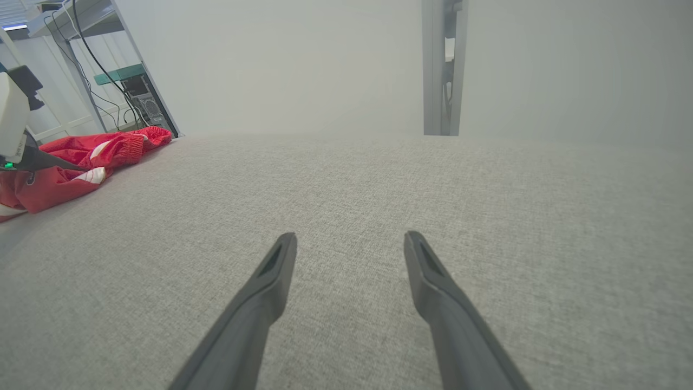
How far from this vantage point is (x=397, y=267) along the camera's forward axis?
0.130 metres

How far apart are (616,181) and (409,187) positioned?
131 millimetres

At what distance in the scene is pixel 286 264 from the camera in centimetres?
8.9

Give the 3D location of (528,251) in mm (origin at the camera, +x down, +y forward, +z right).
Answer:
(27, 125, 87)

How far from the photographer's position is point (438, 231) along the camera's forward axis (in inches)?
5.80

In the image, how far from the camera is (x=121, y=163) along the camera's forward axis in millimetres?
364

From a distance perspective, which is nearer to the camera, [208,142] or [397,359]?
[397,359]

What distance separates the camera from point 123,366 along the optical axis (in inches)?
4.53

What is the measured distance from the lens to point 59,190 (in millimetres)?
299

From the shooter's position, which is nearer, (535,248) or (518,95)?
(535,248)

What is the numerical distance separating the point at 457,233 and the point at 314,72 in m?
0.599

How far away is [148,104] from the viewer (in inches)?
46.43

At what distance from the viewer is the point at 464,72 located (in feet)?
1.618

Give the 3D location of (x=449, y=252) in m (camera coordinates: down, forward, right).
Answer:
(0.029, 0.132, 0.052)

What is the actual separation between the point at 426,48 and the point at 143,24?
2.954 feet

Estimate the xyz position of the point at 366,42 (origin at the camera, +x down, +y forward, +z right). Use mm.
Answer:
(-308, 540, 44)

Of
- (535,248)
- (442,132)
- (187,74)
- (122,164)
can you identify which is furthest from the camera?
(187,74)

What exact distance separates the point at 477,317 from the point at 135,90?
1.500 meters

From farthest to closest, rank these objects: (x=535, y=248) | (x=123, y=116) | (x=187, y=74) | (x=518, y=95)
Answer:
(x=123, y=116), (x=187, y=74), (x=518, y=95), (x=535, y=248)

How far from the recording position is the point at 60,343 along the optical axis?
0.133 meters

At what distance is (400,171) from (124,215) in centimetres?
25.2

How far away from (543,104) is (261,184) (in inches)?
19.67

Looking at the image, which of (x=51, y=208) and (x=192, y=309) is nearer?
(x=192, y=309)
